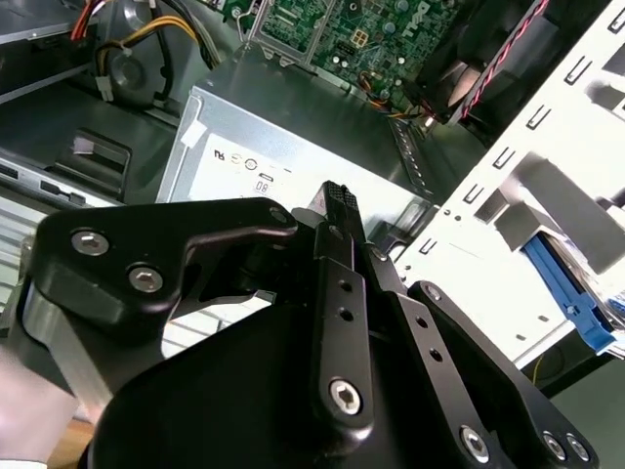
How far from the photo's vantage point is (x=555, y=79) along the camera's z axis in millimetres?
161

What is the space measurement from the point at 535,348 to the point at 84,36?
596 mm

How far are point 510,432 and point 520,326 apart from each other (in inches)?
18.42

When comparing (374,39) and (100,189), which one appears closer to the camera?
(100,189)

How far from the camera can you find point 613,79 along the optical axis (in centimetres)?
31.5

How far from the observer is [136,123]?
32.5cm

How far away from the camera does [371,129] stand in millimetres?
272

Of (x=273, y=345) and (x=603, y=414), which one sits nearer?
(x=273, y=345)

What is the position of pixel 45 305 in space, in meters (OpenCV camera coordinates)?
(-0.049, 0.013, 0.070)

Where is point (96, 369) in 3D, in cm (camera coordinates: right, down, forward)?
(-3.6, 2.3, 6.3)

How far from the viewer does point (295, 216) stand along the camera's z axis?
0.13 m

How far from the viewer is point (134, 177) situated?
0.26 metres

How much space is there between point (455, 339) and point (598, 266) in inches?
8.56

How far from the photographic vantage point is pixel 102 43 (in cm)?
30.7

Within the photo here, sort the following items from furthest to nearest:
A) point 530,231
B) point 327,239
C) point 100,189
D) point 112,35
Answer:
point 530,231 → point 112,35 → point 100,189 → point 327,239

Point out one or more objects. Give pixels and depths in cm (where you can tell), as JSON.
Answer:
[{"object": "open computer case", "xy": [508, 195]}, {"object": "disk", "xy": [566, 287], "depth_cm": 30.9}, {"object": "grey power supply", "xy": [294, 147], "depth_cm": 20.0}]

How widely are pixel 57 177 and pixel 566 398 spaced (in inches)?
86.11

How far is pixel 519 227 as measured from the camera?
0.37 meters
